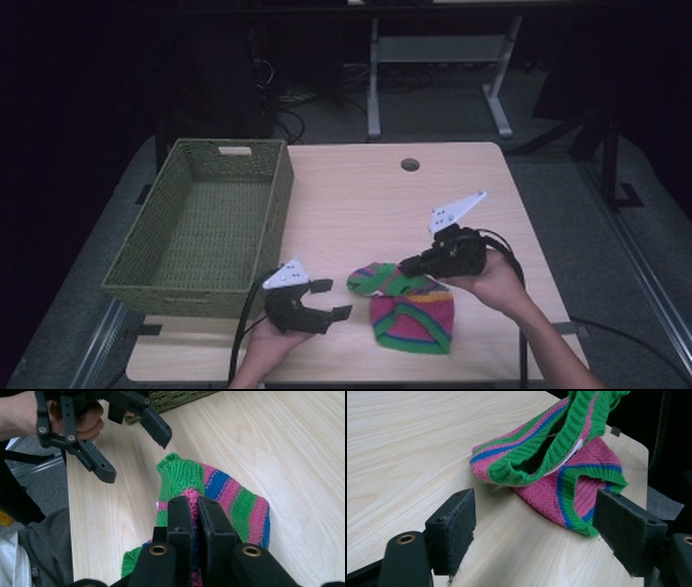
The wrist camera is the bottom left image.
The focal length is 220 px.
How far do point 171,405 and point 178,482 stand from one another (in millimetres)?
220

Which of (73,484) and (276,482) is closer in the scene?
(276,482)

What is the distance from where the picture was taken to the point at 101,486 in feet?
0.98

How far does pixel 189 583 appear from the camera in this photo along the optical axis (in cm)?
8.6

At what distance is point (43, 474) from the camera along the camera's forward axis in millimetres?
1232

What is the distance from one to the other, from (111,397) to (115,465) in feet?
0.34

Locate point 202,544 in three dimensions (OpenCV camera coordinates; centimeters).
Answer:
(1.2, 2.2, 8.8)

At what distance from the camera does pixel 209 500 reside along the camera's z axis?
4.62 inches

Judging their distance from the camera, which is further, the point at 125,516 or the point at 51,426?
the point at 125,516

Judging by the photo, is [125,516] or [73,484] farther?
[73,484]

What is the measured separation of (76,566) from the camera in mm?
247

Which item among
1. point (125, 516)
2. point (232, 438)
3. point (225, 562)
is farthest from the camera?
point (232, 438)

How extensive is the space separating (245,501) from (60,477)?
1.19 metres

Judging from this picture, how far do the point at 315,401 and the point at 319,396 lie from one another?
10 millimetres

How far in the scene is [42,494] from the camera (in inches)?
45.71

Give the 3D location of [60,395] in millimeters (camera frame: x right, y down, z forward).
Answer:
(-103, -86, 207)

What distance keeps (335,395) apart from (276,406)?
70 mm

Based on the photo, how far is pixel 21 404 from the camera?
255 mm

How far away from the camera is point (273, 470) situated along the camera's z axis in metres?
0.26

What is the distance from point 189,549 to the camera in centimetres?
7.8

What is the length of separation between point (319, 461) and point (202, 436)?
0.461ft

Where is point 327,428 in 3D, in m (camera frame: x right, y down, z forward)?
(0.185, -0.072, 0.268)

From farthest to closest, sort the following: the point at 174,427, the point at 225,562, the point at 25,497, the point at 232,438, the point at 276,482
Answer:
the point at 25,497 > the point at 174,427 > the point at 232,438 > the point at 276,482 > the point at 225,562
